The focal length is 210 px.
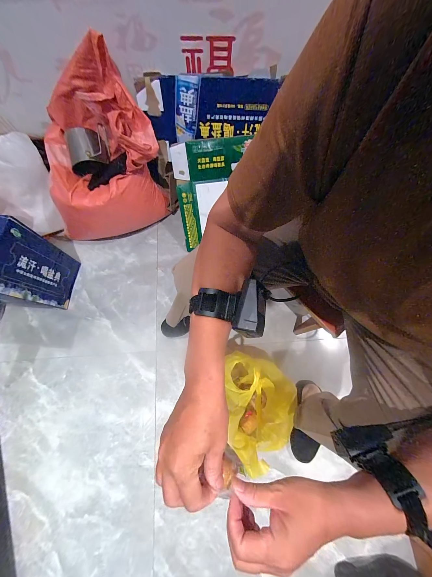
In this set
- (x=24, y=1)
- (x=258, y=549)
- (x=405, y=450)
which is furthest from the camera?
(x=24, y=1)

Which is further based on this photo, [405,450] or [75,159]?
[75,159]

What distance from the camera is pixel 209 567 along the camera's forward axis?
0.61 meters

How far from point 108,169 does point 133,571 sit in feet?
4.01

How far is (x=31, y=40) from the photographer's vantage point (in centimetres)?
57.6

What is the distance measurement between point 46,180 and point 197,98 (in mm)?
630

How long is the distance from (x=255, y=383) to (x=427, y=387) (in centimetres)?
26.5

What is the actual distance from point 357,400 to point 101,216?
865 millimetres

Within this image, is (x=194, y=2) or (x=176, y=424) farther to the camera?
(x=194, y=2)

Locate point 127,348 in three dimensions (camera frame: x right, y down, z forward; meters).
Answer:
(-0.328, 0.223, 0.777)

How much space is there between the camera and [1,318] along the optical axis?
0.83 meters

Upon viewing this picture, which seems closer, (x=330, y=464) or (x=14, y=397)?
(x=330, y=464)

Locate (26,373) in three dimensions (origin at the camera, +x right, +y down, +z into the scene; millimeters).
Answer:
(-691, 309, 763)

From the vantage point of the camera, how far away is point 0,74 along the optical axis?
0.65m

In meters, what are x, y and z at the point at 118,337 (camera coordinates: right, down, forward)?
(-0.366, 0.183, 0.786)

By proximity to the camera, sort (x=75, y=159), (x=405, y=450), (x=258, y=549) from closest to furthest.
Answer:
(x=258, y=549) < (x=405, y=450) < (x=75, y=159)

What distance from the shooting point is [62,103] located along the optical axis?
66.4 cm

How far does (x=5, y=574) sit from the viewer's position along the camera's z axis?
0.60 metres

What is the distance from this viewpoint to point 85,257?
88.3 cm

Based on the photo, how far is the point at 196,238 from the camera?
85.1cm

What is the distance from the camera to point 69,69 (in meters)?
0.57

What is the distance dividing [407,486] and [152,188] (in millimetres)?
920

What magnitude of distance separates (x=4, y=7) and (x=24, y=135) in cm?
35.8
